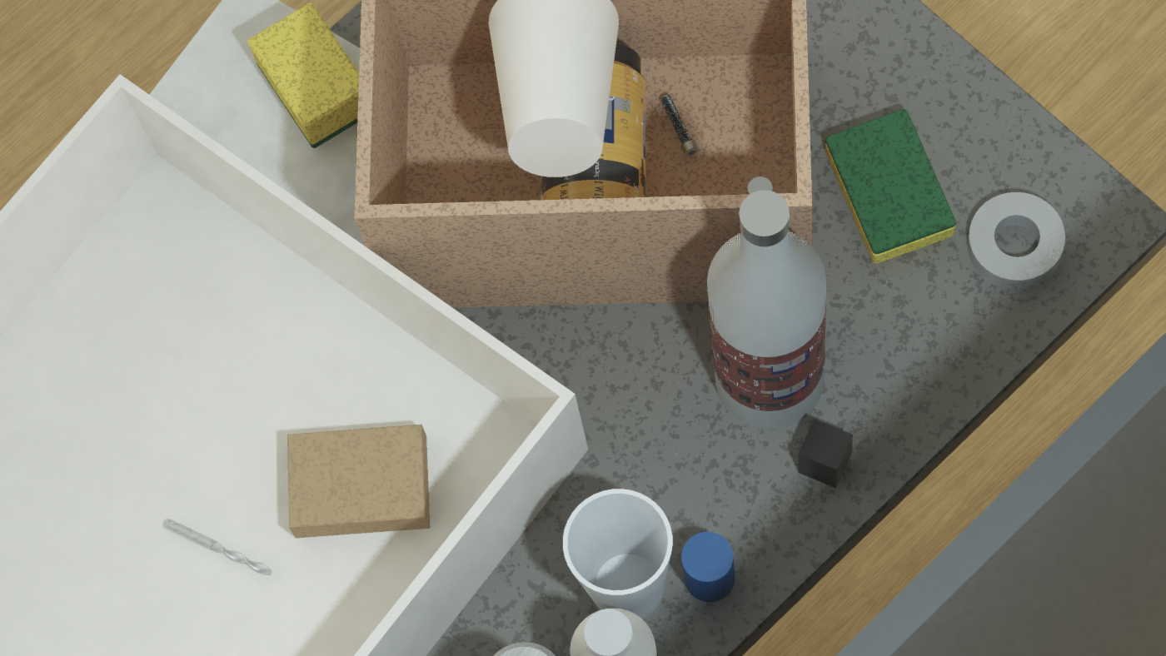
Operator: So how far is the sponge at (309, 74) from the bolt at (680, 127)? A rough figure will do.
Robot: Approx. 0.3 metres.
Operator: In this picture, how far from the camera is point (774, 8)? A rough figure will do.
Robot: Approx. 2.0 metres.
Operator: the camera and the block at (824, 453) more than 4 metres apart?
Robot: No.
Operator: So how far is point (283, 374) from the block at (824, 453)? A rough figure will do.
Robot: Approx. 0.4 metres.
Operator: Let me know the depth of the cup at (620, 550). A rough figure will do.
Robot: Approx. 1.9 metres.
